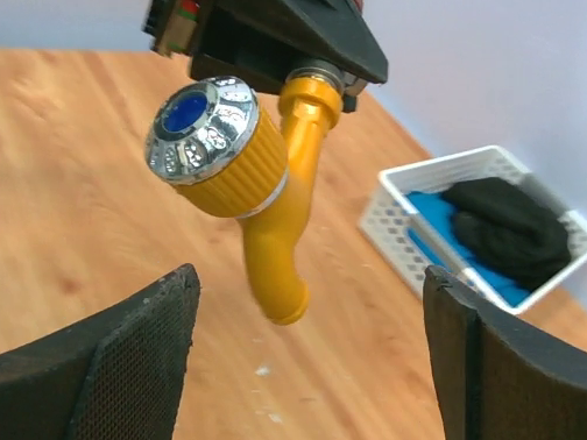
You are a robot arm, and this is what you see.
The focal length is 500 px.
What's the straight distance from the spot at (0, 246) over to the spot at (389, 339)? In mm, please. Just the number.
=> 358
Does the gap between the lens and the yellow faucet @ (280, 205) exceed 300 mm?
=> Nope
What is the range offset of the spot at (585, 30) behind the spot at (0, 246)? In mm, please. Just the number.
=> 195
Find the depth of the spot at (122, 123). In mm, please. Just the number.
=> 584
Please report the distance between the lens and the spot at (260, 6). In mm, please. Just the number.
=> 190
What distance separates the spot at (389, 339) from the camera? In mm, please. Just the number.
=> 504
From this vantage point, how far off is the spot at (331, 232)? In mm, please. Just the number.
=> 586
Estimate the distance between the camera and the spot at (238, 13). In mm, please. Just the number.
=> 193
